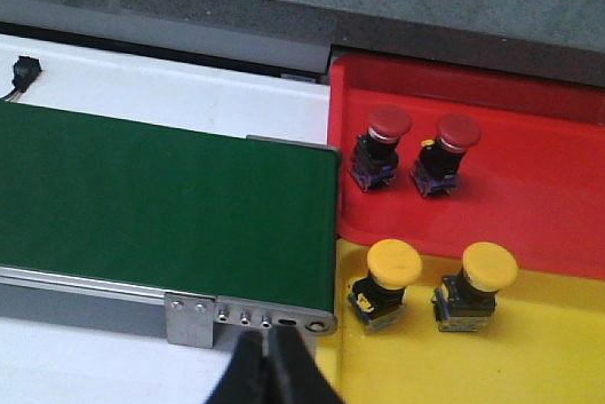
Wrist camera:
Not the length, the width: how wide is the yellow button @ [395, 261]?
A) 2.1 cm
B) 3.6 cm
B
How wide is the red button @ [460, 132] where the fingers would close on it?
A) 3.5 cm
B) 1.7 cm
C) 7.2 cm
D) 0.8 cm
A
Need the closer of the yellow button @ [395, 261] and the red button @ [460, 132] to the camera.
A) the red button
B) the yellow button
B
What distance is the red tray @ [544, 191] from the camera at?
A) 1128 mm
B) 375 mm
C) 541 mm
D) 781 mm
C
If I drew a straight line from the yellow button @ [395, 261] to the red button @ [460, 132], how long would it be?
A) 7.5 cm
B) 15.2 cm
B
